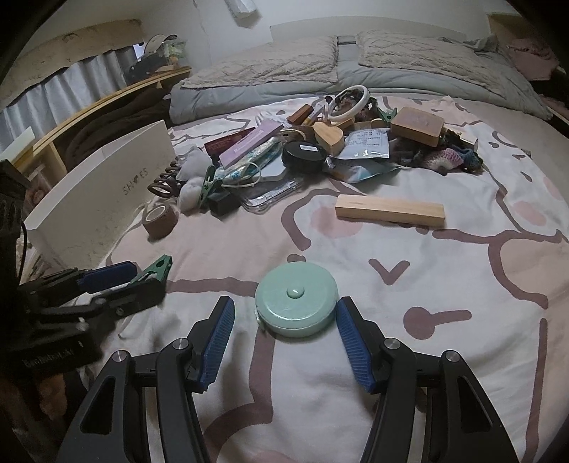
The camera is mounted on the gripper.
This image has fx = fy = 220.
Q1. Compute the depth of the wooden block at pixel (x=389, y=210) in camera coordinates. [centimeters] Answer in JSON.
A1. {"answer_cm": 16}

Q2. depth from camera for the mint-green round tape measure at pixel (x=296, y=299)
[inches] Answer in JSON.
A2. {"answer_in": 5}

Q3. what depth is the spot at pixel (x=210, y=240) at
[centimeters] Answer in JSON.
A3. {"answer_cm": 20}

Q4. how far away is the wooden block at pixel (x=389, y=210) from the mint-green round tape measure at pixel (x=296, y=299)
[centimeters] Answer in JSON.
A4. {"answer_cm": 11}

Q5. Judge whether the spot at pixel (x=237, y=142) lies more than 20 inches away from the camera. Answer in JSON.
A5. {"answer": false}

